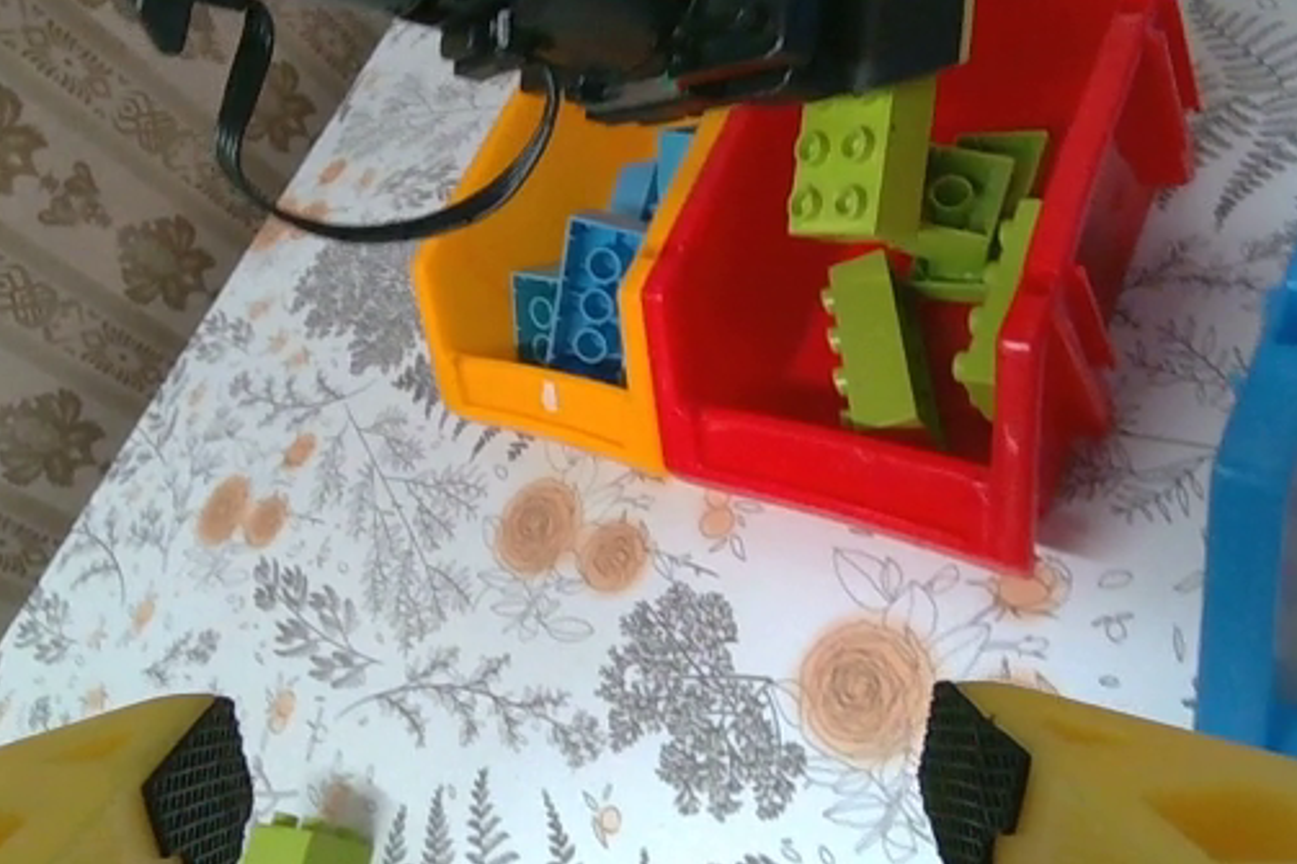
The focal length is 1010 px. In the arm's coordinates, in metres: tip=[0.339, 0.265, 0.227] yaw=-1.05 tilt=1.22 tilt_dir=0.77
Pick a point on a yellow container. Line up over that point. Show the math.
Yellow container: at (465, 269)
Spot straight below the gripper: below the image
Offset right in the image ≈ -0.143 m
Offset up in the image ≈ 0.256 m
Image right, in the arm's axes = (cos(yaw), sin(yaw)) = (cos(-1.05), sin(-1.05)) = (0.498, -0.867)
Image up, in the arm's axes = (-sin(yaw), cos(yaw)) = (0.867, 0.498)
Move = offset right · image right + offset up · image up = -0.143 · (0.498, -0.867) + 0.256 · (0.867, 0.498) = (0.151, 0.251) m
Goal = tip + move = (0.339, 0.265) + (0.151, 0.251) = (0.490, 0.516) m
Length of the move = √(0.151² + 0.251²) = 0.293 m
Lined up before the move (within 0.02 m)? 0.293 ≥ 0.02, so no
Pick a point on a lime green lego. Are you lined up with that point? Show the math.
Lime green lego: at (859, 153)
Spot straight below the gripper: below the image
Offset right in the image ≈ 0.021 m
Offset up in the image ≈ 0.185 m
Image right, in the arm's axes = (cos(yaw), sin(yaw)) = (cos(-1.05), sin(-1.05)) = (0.498, -0.867)
Image up, in the arm's axes = (-sin(yaw), cos(yaw)) = (0.867, 0.498)
Move = offset right · image right + offset up · image up = 0.021 · (0.498, -0.867) + 0.185 · (0.867, 0.498) = (0.171, 0.074) m
Goal = tip + move = (0.339, 0.265) + (0.171, 0.074) = (0.510, 0.339) m
Length of the move = √(0.171² + 0.074²) = 0.186 m
Lined up (within 0.02 m)? 0.186 ≥ 0.02, so no
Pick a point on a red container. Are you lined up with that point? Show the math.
Red container: at (1076, 24)
Spot straight below the gripper: below the image
Offset right in the image ≈ 0.088 m
Offset up in the image ≈ 0.242 m
Image right, in the arm's axes = (cos(yaw), sin(yaw)) = (cos(-1.05), sin(-1.05)) = (0.498, -0.867)
Image up, in the arm's axes = (-sin(yaw), cos(yaw)) = (0.867, 0.498)
Move = offset right · image right + offset up · image up = 0.088 · (0.498, -0.867) + 0.242 · (0.867, 0.498) = (0.254, 0.044) m
Goal = tip + move = (0.339, 0.265) + (0.254, 0.044) = (0.593, 0.309) m
Length of the move = √(0.254² + 0.044²) = 0.258 m
Lined up (within 0.02 m)? 0.258 ≥ 0.02, so no
